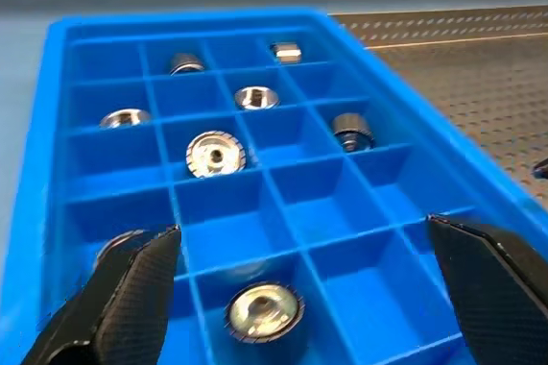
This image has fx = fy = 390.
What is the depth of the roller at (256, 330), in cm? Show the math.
Real size ≈ 3.3 cm
Edges: (228, 330), (306, 330)
Size in the image = 306 - 228 = 78 px
Distance from the camera = focal length · real size / size in the image = 390 · 3.3 / 78 = 16.5 cm
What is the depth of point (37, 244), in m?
0.14
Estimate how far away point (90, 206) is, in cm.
18.3
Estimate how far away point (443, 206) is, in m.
0.22
